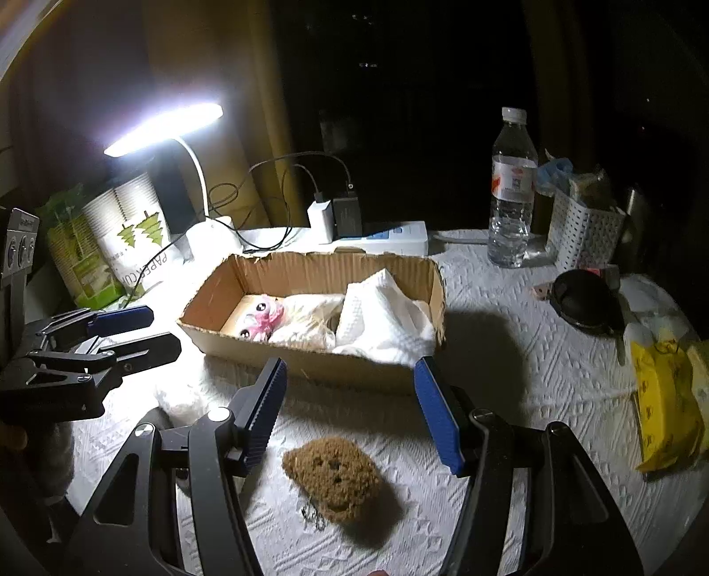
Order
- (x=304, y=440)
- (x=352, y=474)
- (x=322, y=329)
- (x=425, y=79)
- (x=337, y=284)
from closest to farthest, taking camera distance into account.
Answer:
(x=352, y=474) < (x=304, y=440) < (x=322, y=329) < (x=337, y=284) < (x=425, y=79)

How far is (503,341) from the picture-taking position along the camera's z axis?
256 millimetres

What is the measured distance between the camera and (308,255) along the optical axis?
308 millimetres

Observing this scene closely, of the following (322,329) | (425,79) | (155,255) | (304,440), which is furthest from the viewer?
(425,79)

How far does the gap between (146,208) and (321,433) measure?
44.6 centimetres

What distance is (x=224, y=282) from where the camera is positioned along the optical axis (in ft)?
1.071

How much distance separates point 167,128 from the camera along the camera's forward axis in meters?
0.222

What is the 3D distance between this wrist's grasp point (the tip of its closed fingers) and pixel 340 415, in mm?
120

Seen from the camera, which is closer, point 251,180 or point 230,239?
point 230,239

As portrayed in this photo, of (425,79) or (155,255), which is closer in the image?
(155,255)

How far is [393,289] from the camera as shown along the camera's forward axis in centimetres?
28.1

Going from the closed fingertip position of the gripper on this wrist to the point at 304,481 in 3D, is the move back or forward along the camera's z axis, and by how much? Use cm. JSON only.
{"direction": "forward", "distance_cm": 2.8}

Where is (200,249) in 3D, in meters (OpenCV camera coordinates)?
(-0.267, -0.071, 0.428)

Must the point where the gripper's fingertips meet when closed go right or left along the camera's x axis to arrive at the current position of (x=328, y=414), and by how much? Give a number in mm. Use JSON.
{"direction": "left", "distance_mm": 22}

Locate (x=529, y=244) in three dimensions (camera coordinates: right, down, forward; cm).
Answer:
(30.4, -7.6, 39.0)

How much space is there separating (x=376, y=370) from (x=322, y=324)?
9.1 centimetres

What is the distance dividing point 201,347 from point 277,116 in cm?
48.2

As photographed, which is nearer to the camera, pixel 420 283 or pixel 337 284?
pixel 420 283

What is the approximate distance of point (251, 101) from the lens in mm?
445

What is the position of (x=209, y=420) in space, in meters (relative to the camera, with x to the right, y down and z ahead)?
(-0.044, 0.041, 0.069)

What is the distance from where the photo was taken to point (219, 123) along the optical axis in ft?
1.474

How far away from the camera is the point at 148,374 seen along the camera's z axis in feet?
0.877

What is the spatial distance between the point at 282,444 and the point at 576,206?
0.442 metres

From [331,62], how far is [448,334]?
1.961ft

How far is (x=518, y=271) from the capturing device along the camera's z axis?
0.342 metres

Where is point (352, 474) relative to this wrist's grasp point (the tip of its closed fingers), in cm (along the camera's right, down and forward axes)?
(0.0, 8.9, 2.5)

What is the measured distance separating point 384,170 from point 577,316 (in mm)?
525
